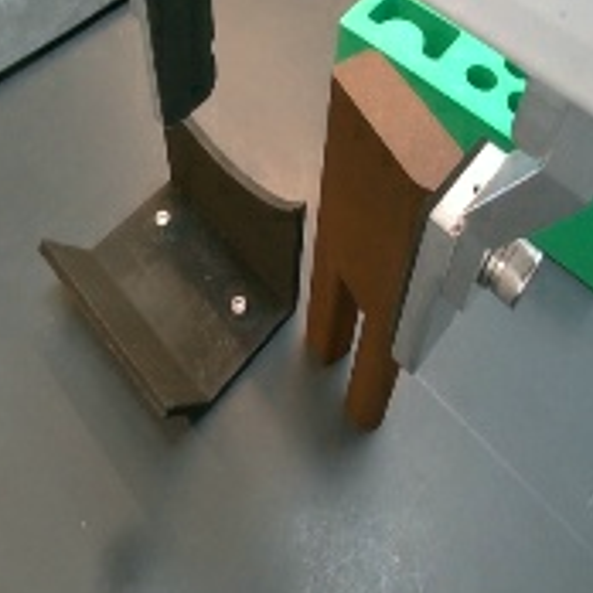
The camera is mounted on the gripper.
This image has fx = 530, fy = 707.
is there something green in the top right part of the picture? yes, there's a bright green piece with cut-outs up there.
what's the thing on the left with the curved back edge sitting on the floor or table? it's a dark, angled holder or cradle-like piece with a raised curved back.
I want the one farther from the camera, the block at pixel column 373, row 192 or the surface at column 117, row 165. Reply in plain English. Given the block at pixel column 373, row 192 and the surface at column 117, row 165, the farther one from the lens is the surface at column 117, row 165.
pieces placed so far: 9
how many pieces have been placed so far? 9 pieces
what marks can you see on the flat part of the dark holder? there are two small, shiny round screw heads on it.
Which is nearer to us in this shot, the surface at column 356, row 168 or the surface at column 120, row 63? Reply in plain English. Of the surface at column 356, row 168 and the surface at column 120, row 63, the one in front from the camera's view is the surface at column 356, row 168.
